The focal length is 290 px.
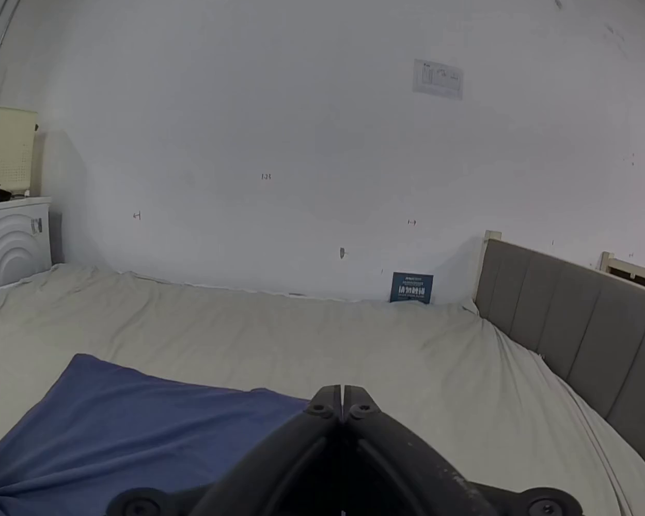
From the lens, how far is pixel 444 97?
105.3 centimetres

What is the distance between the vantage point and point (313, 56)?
1051 millimetres

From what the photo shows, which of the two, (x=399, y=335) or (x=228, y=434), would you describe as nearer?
(x=228, y=434)

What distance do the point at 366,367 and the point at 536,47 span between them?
1.659m

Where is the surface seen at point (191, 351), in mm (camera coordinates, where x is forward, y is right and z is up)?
(644, -320, -223)

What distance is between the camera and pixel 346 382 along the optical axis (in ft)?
1.936

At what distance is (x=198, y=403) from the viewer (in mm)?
473

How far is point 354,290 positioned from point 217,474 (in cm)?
96.4

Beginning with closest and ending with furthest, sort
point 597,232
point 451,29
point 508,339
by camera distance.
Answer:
point 508,339, point 451,29, point 597,232

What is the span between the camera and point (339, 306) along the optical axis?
107.9 centimetres

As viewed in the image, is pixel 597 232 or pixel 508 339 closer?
pixel 508 339

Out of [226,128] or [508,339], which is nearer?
[508,339]

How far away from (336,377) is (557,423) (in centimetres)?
48.1

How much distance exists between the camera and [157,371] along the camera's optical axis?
0.543m

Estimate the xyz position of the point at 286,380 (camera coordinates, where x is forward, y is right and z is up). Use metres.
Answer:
(0.583, -0.080, -0.258)

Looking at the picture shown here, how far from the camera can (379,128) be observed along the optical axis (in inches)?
43.33

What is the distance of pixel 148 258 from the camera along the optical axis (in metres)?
1.263

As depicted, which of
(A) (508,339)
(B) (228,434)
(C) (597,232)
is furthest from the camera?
(C) (597,232)

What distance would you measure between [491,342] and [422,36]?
1.261 metres

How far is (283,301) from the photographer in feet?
3.532

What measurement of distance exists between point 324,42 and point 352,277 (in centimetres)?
102.5

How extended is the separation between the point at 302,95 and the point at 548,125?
1154 millimetres

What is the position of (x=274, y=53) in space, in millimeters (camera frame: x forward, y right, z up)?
(1054, -223, 874)
